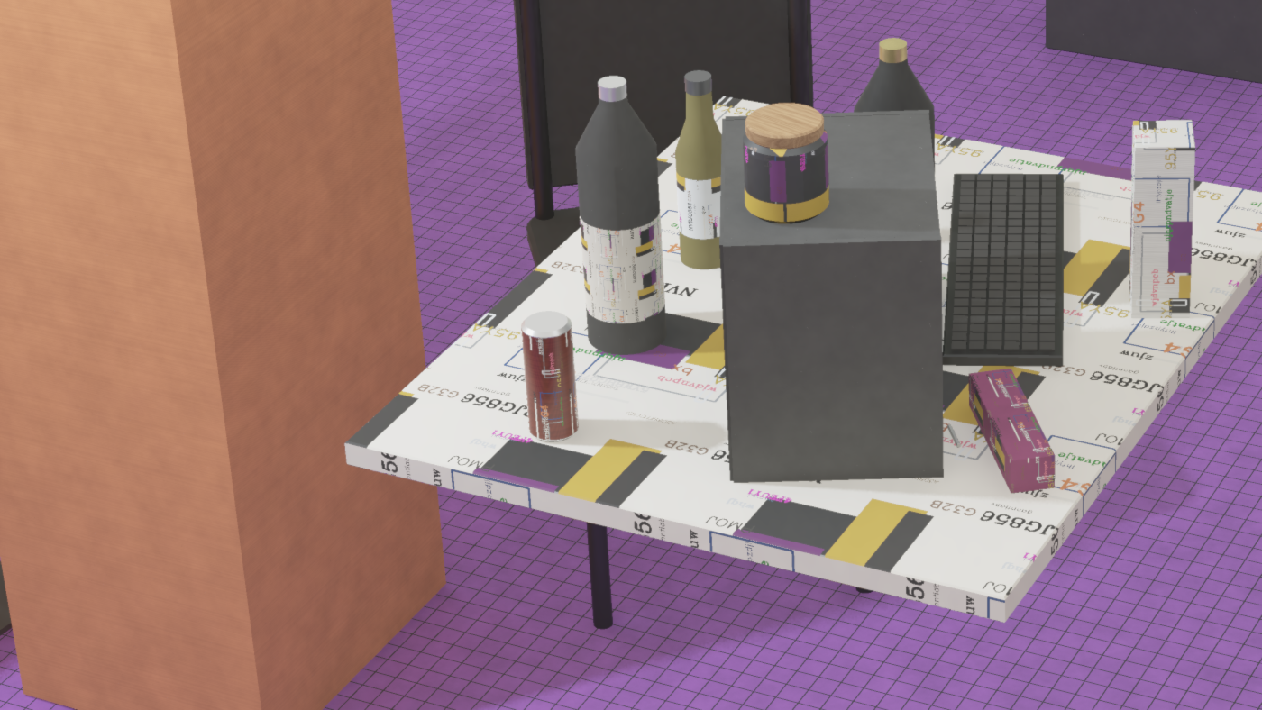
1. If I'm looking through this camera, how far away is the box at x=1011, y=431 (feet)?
11.8 ft
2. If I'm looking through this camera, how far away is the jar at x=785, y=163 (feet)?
11.4 ft
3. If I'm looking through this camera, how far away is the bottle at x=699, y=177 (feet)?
13.0 ft
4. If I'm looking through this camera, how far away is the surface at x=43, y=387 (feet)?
15.0 ft
